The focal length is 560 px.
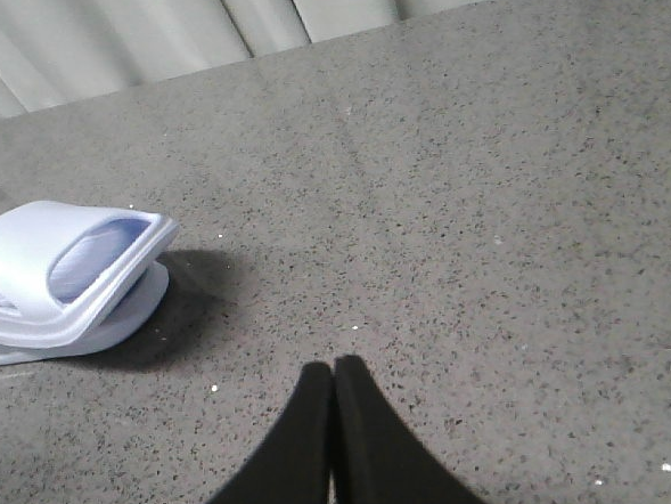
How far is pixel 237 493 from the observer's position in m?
0.070

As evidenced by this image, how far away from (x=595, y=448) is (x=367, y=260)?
0.161m

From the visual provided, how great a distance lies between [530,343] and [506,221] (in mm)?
83

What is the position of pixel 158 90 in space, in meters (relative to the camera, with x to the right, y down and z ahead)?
(-0.208, -0.190, 0.658)

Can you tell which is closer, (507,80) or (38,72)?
(507,80)

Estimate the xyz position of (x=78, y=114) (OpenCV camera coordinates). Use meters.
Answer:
(-0.324, -0.173, 0.706)

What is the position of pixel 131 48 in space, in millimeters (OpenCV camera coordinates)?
(-241, -240, 663)

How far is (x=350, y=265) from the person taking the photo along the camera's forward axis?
0.341 metres

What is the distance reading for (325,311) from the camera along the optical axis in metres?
0.322

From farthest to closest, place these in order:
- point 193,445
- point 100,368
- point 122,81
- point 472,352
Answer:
point 122,81, point 100,368, point 193,445, point 472,352

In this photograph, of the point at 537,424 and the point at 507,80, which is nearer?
the point at 537,424

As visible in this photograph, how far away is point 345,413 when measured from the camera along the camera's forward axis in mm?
91

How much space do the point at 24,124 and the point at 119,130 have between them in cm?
22.8

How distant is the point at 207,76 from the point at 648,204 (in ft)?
1.604

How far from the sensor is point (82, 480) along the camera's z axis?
1.001ft

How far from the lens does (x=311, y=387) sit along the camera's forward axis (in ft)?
0.328

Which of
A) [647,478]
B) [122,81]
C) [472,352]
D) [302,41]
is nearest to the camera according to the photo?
[647,478]

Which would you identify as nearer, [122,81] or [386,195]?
[386,195]

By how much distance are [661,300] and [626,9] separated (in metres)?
0.267

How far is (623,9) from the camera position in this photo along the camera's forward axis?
0.416 metres

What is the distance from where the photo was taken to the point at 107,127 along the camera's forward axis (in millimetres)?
639

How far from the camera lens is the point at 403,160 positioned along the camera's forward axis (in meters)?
0.394
